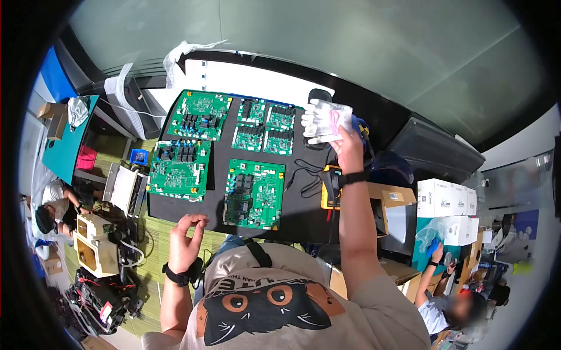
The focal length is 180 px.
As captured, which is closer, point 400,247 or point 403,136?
point 403,136

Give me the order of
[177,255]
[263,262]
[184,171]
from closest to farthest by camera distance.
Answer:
[177,255] < [263,262] < [184,171]

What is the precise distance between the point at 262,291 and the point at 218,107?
1.838 ft

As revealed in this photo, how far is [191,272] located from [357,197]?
41.9cm

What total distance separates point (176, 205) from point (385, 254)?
122.2 cm

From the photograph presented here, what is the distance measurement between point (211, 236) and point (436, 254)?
1.564 metres

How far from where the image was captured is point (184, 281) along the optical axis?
0.275 meters

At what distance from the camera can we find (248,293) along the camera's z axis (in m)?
0.225

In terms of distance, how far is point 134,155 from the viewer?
3.109ft

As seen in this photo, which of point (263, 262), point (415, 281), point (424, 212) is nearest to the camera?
point (263, 262)

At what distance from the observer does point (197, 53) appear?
0.656 meters

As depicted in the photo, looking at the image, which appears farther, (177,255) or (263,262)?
(263,262)

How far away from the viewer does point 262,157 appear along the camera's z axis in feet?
1.836

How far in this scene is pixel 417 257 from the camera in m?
0.761

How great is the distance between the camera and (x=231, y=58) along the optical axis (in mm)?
709

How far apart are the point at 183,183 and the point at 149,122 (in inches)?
43.71

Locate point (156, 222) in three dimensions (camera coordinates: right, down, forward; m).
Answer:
(-1.155, 0.377, 1.149)

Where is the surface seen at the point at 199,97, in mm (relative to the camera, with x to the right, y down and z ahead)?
(-334, -287, 529)

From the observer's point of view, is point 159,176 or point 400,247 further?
point 400,247

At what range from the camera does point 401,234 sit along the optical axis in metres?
1.010

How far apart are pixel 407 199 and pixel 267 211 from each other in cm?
71.0

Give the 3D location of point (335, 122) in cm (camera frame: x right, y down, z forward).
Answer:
(10.9, -14.5, 44.7)

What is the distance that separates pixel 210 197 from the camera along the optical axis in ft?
1.646
